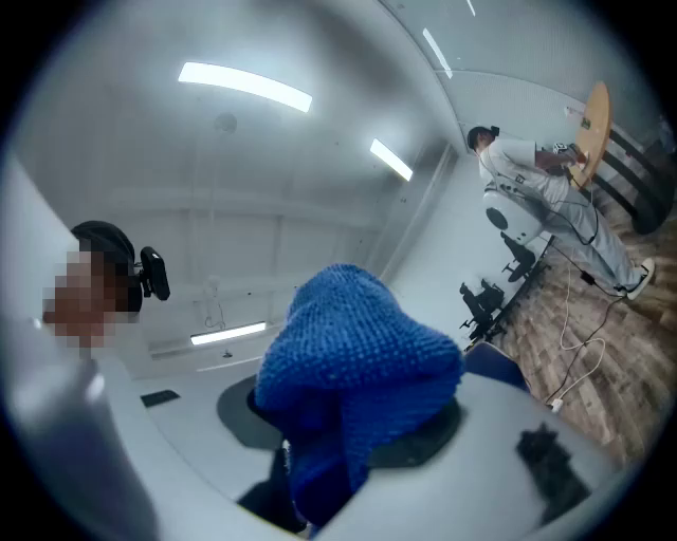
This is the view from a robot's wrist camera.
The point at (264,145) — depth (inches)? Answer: ~70.5in
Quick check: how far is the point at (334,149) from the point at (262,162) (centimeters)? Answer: ~126.8cm
